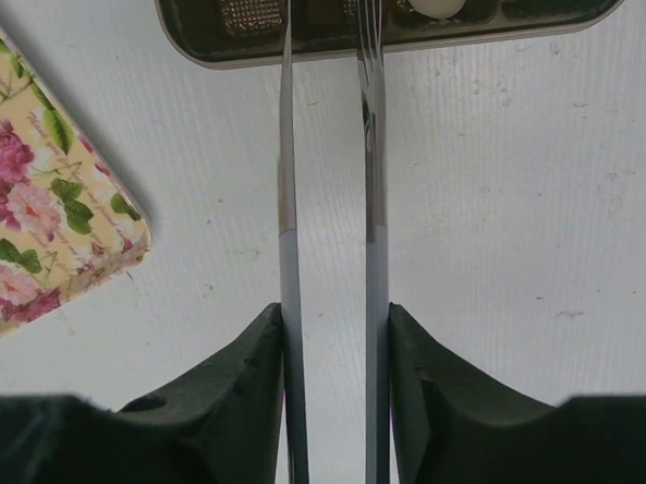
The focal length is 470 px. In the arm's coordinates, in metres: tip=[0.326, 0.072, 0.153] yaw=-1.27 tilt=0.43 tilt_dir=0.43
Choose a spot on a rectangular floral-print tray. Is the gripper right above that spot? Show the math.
Rectangular floral-print tray: at (9, 210)
Where the gripper would land: (353, 180)
Error right in the picture ≈ -0.213 m
Error up in the picture ≈ -0.021 m
Picture right, in the arm's axes = (cos(yaw), sin(yaw)) = (cos(-1.27), sin(-1.27)) = (0.296, -0.955)
Picture up, in the arm's axes = (-sin(yaw), cos(yaw)) = (0.955, 0.296)
Move = error right × picture right + error up × picture up = -0.213 × (0.296, -0.955) + (-0.021) × (0.955, 0.296) = (-0.083, 0.197) m
New position = tip + move = (0.326, 0.072) + (-0.083, 0.197) = (0.243, 0.269) m
Length of the move = √((-0.083)² + 0.197²) = 0.214 m
Lined up (within 0.02 m)? 0.214 ≥ 0.02, so no
